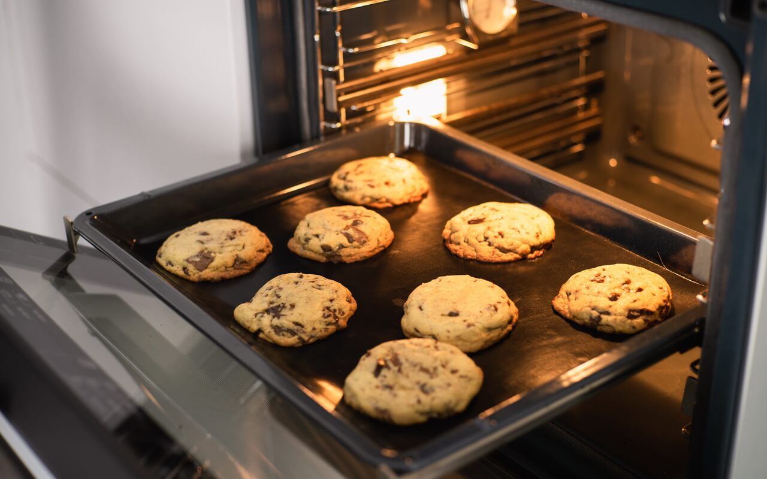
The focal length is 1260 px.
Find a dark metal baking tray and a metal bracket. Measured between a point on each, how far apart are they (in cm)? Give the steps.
Dark metal baking tray: pixel (405, 264), depth ≈ 106.5 cm
Metal bracket: pixel (703, 258), depth ≈ 87.7 cm
Offset in the image plane ≈ 20.4 cm
Depth offset = 106.5 − 87.7 = 18.8 cm
Distance = √(offset in the image plane² + depth offset²) = √(20.4² + 18.8²) = 27.7 cm
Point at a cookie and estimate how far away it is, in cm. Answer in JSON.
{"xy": [413, 381], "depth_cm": 88.6}
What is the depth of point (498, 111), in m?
1.289
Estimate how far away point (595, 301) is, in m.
0.970
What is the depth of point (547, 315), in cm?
99.4
